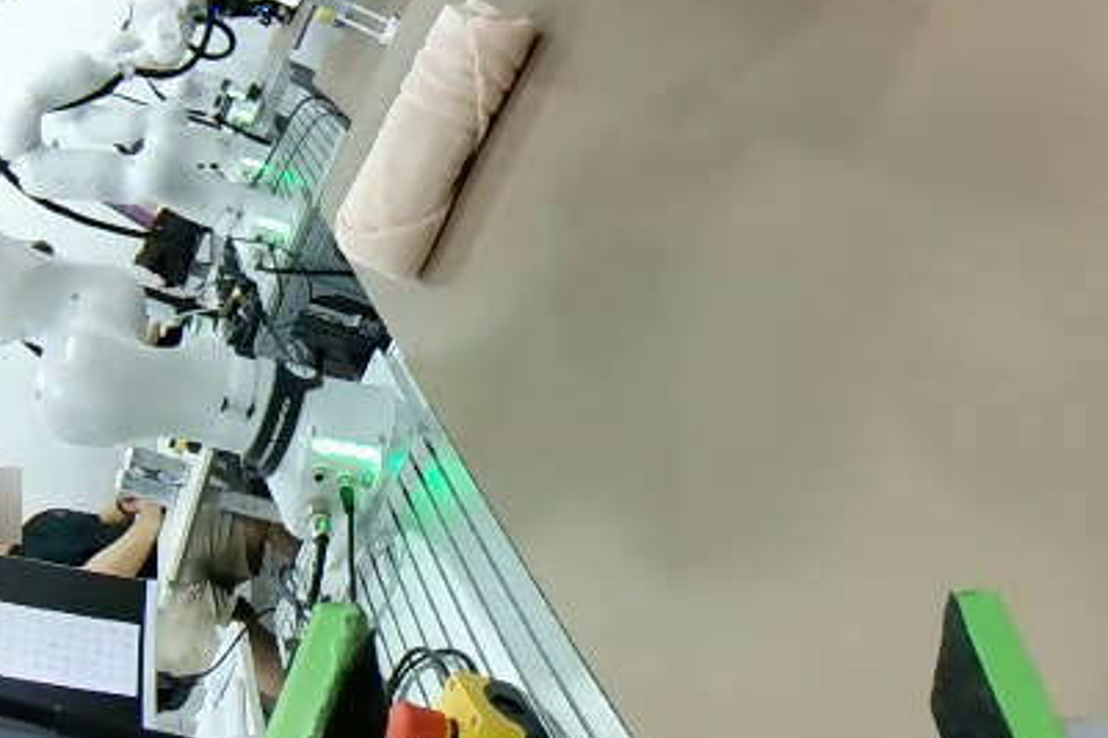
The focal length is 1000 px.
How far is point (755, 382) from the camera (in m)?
0.383
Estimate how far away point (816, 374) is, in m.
0.358
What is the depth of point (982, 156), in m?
0.323
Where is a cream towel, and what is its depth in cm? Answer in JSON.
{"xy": [393, 214], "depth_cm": 71.0}
